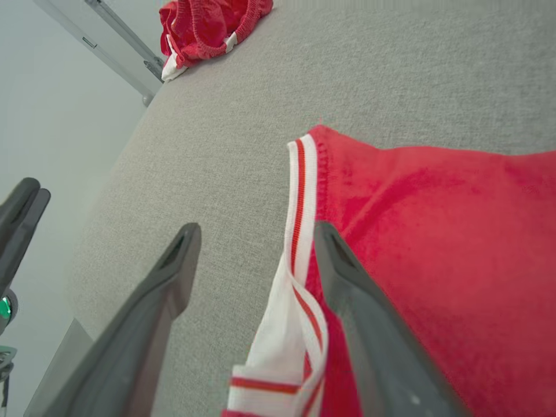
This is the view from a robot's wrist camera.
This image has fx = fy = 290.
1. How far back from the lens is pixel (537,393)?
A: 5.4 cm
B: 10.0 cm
B
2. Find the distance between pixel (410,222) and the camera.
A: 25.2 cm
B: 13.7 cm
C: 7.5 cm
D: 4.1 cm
B
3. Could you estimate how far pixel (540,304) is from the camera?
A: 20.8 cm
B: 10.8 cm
B
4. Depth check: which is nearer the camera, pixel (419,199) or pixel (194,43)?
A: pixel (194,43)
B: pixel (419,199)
B
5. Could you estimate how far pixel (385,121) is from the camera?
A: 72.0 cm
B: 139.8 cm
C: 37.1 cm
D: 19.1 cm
D
